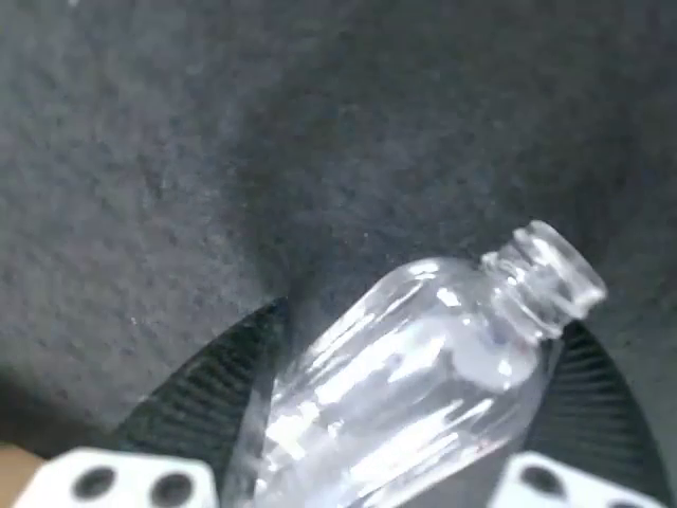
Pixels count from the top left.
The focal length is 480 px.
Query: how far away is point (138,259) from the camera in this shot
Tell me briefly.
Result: Relative to the camera, point (138,259) sits at a depth of 11.8cm.
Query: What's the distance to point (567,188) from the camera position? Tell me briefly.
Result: Measured from the camera, point (567,188) is 10.3cm away.
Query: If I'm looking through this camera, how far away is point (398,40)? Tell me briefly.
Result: Point (398,40) is at a depth of 8.6cm.
